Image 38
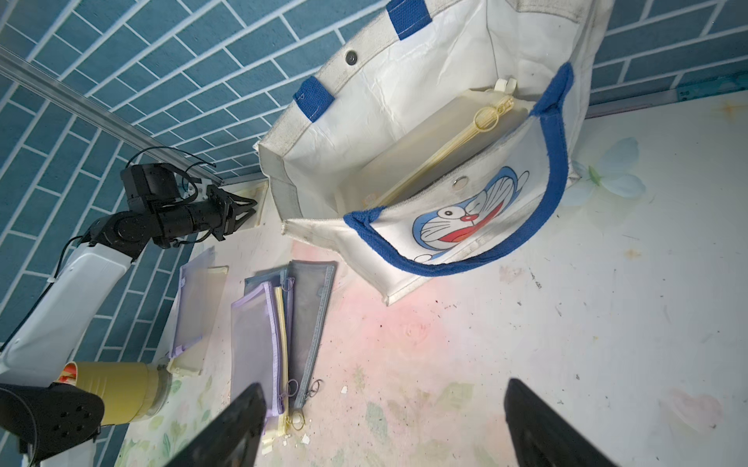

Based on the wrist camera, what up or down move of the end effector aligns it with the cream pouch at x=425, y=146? 0.040 meters up.
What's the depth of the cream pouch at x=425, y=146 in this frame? 0.334 meters.
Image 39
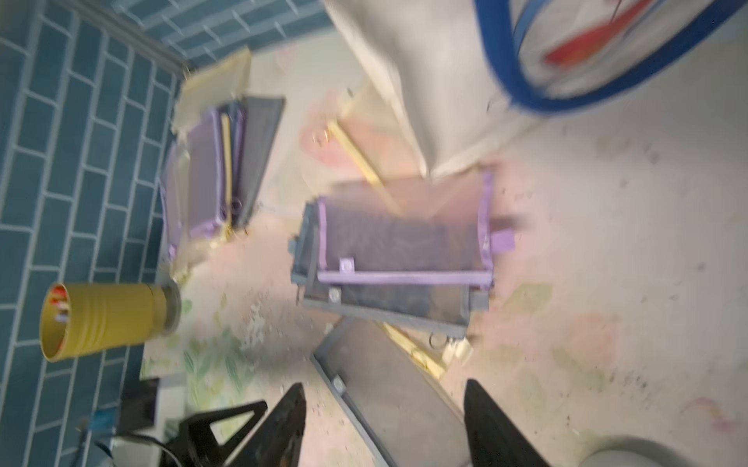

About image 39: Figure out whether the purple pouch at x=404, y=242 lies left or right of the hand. Right.
